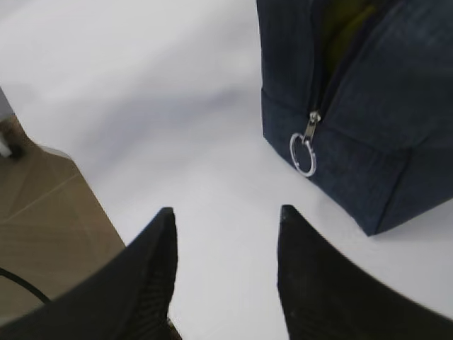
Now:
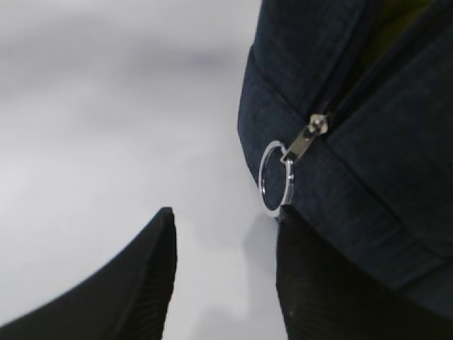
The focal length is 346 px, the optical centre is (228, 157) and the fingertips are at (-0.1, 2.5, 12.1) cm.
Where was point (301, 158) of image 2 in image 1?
[313, 137]
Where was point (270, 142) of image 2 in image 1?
[291, 135]
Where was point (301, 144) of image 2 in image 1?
[310, 130]
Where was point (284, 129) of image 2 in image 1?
[297, 126]
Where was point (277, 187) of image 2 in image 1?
[305, 159]
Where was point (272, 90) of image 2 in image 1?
[283, 107]
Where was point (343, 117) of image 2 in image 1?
[326, 108]
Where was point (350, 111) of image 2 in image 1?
[329, 103]
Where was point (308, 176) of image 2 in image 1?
[320, 146]
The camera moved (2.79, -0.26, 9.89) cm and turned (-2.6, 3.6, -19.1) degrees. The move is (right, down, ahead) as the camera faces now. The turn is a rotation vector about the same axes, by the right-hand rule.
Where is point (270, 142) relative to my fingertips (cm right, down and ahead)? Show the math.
In image 1: (291, 135)
Lens distortion: small
Without the rotation = (291, 135) rotated by (2.6, -3.6, 19.1) degrees = (276, 138)
Disparity in x = 276 − 270 = 6 px, too small to triangulate
Estimated depth ≈ 16.0 cm
Right of the camera = (x − centre x) × depth ÷ focal length = (270 − 228) × 16.0 ÷ 346 = 1.9 cm
Down from the camera = (y − centre y) × depth ÷ focal length = (142 − 157) × 16.0 ÷ 346 = -0.7 cm
From the fingertips = (right, down, depth) − fingertips = (1.9, -0.7, 16.0) − (-0.1, 2.5, 12.1) = (2.0, -3.2, 3.9) cm
Between the fingers? no
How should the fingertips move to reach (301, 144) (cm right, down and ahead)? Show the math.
In image 1: (310, 130)
Lens distortion: too large to triangulate
Estimated depth ≈ 13.3 cm
Right of the camera = (x − centre x) × depth ÷ focal length = (301 − 228) × 13.3 ÷ 346 = 2.8 cm
Down from the camera = (y − centre y) × depth ÷ focal length = (144 − 157) × 13.3 ÷ 346 = -0.5 cm
From the fingertips = (right, down, depth) − fingertips = (2.8, -0.5, 13.3) − (-0.1, 2.5, 12.1) = (2.9, -3.0, 1.2) cm
Between the fingers? no
